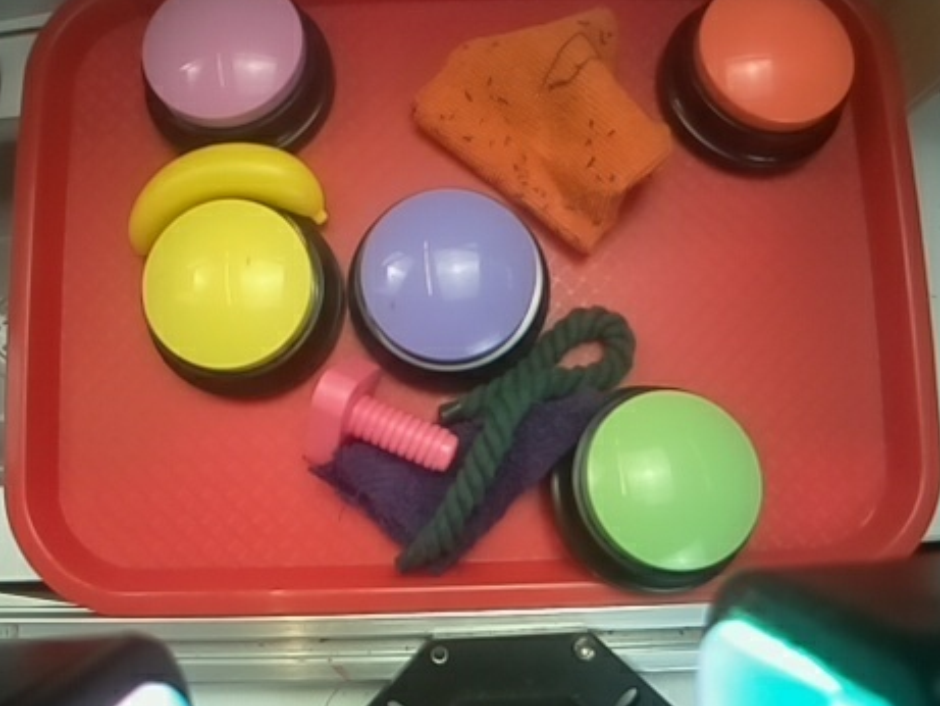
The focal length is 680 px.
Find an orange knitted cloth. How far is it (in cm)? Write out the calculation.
Location: (527, 107)
Endpoints: (495, 185), (615, 35)
Apparent span = √((615 − 495)² + (185 − 35)²) = 192 px
Actual span ≈ 8.7 cm
Distance = focal length × actual span ÷ apparent span = 680 × 8.7 ÷ 192 = 30.8 cm
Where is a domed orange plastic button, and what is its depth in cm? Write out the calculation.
Location: (777, 62)
Endpoints: (702, 21), (845, 92)
Apparent span = √((845 − 702)² + (92 − 21)²) = 160 px
Actual span ≈ 6.9 cm
Distance = focal length × actual span ÷ apparent span = 680 × 6.9 ÷ 160 = 29.3 cm
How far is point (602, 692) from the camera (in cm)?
25.6
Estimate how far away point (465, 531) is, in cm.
27.6
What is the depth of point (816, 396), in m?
0.301
